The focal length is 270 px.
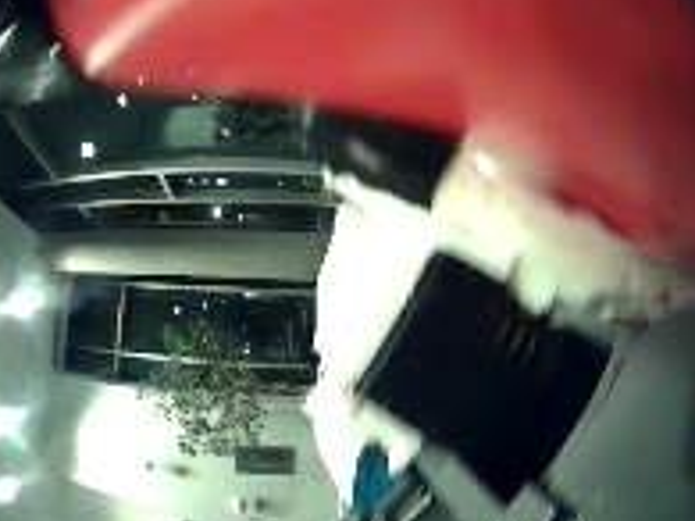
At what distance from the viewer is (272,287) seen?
12.605 ft

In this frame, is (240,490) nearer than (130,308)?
Yes

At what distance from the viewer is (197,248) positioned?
2.701 meters

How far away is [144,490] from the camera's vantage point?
202.0 cm

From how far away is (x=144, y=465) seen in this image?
2.187m

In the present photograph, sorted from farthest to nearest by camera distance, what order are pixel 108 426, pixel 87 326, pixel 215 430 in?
pixel 87 326
pixel 108 426
pixel 215 430

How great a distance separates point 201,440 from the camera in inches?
71.84

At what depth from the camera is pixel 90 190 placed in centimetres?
218.8

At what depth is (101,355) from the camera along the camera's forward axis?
2800mm

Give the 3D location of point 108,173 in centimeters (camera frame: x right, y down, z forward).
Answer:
(-220.8, -88.9, 188.7)

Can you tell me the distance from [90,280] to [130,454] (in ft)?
9.265

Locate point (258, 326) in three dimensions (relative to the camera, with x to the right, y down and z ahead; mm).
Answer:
(-1301, 977, 3775)

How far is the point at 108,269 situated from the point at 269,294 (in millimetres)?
2200

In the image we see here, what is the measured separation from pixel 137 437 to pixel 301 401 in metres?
2.255

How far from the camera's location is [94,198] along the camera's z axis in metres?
2.174

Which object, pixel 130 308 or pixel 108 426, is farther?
pixel 130 308

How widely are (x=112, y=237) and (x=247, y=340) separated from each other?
2.317 m

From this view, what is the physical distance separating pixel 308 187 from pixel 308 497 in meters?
3.735

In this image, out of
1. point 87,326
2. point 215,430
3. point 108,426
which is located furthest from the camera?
point 87,326

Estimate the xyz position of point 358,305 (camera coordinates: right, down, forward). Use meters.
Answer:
(0.030, 0.117, 0.714)

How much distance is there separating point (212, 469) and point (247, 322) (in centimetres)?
208.4

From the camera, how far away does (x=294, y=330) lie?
154.15 inches

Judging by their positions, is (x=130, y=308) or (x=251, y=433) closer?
(x=251, y=433)
